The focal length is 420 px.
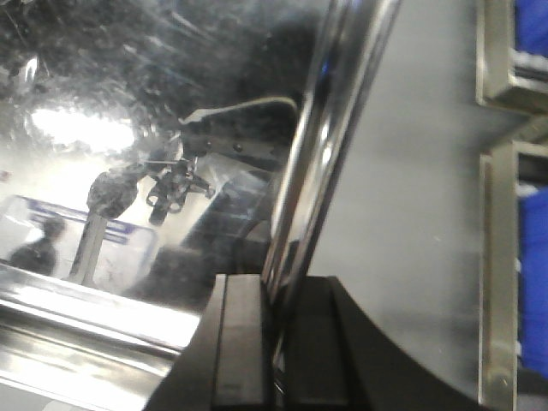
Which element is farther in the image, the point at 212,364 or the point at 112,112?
the point at 112,112

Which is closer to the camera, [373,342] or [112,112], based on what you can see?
[373,342]

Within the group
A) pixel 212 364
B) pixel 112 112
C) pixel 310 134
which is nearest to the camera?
pixel 212 364

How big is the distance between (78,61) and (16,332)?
0.539ft

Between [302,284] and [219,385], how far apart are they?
3.5 centimetres

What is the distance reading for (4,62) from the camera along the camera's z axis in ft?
0.686

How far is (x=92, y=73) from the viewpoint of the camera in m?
0.203

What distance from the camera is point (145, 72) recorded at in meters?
0.198

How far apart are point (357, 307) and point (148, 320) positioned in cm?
16.2

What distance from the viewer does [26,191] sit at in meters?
0.211

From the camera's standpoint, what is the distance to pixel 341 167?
0.337 ft

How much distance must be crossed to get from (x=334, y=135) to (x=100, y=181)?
0.142 m

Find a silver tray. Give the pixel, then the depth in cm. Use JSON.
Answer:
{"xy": [128, 128], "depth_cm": 20.3}

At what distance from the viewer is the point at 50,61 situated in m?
0.206

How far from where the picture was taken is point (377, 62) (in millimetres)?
100

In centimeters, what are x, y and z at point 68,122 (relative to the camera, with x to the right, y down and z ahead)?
(-10.0, -3.4, 20.8)

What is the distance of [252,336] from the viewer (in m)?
0.089

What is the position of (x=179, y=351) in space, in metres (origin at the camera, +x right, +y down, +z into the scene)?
(-0.051, 0.087, 0.232)
